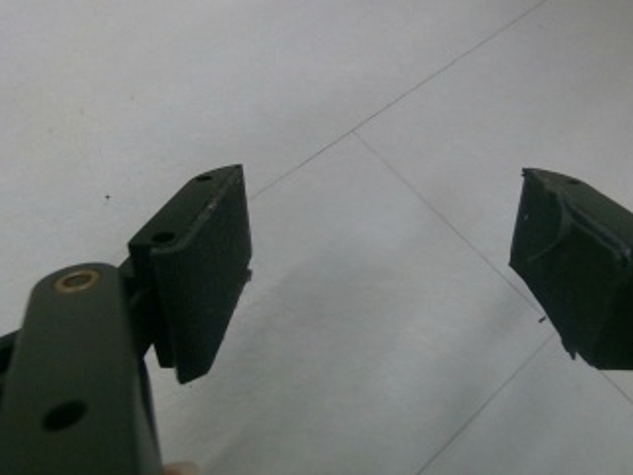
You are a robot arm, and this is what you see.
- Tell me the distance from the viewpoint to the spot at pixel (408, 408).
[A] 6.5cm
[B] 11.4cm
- [B] 11.4cm
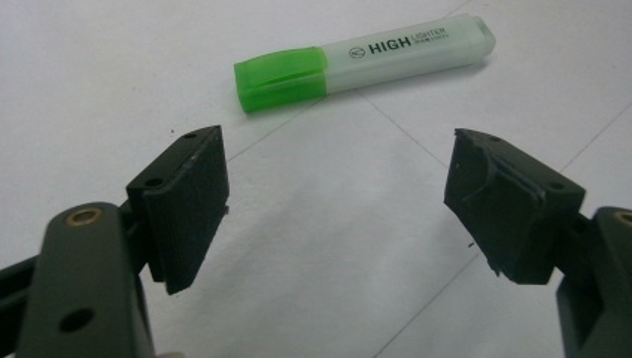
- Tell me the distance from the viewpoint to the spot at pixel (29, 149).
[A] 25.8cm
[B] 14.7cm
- [B] 14.7cm
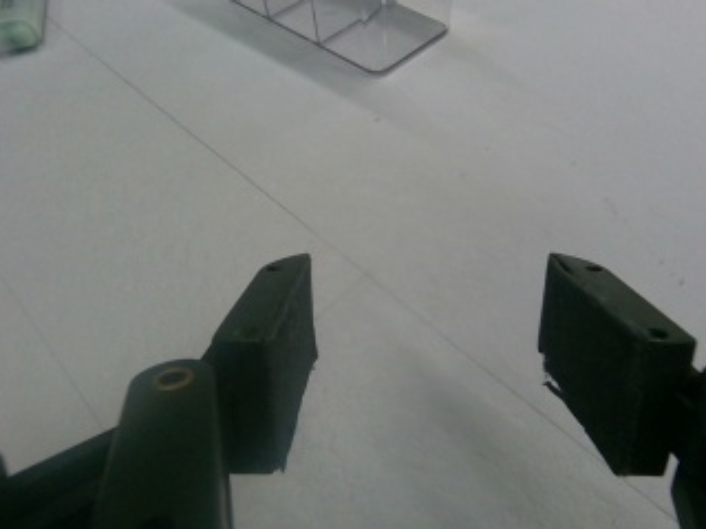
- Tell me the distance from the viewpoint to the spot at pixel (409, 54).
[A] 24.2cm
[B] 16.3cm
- [A] 24.2cm
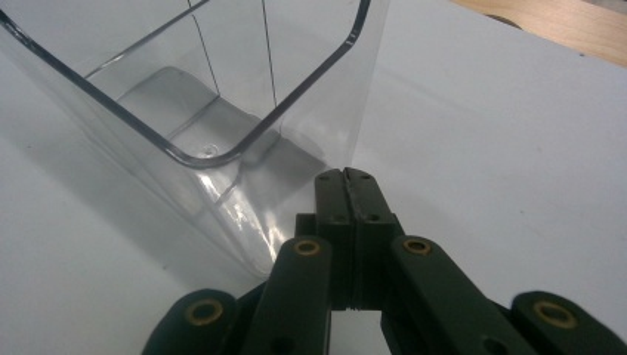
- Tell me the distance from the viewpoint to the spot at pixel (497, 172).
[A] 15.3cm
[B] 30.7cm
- [A] 15.3cm
